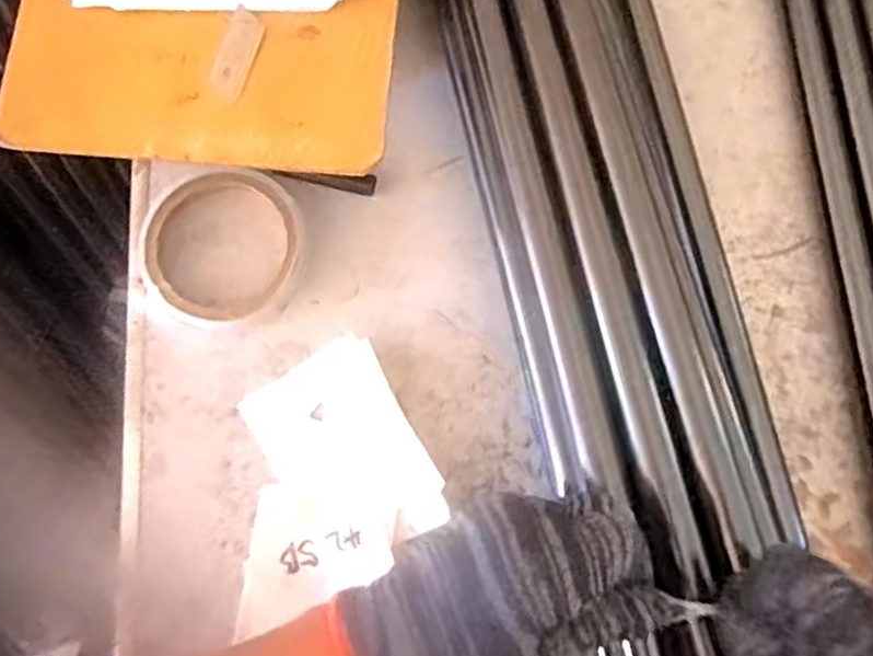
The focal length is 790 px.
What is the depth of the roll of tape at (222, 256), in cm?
47.5
